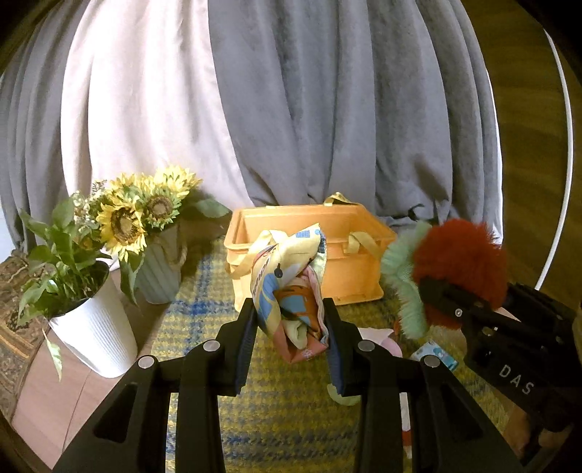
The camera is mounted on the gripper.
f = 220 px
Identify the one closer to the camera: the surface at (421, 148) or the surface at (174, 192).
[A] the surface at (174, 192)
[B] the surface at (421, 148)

[A] the surface at (174, 192)

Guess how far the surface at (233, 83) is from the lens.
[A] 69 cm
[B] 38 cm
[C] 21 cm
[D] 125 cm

[B] 38 cm

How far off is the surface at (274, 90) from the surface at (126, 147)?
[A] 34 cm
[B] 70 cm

[A] 34 cm

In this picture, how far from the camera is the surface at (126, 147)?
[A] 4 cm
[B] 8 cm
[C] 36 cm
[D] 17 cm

[C] 36 cm

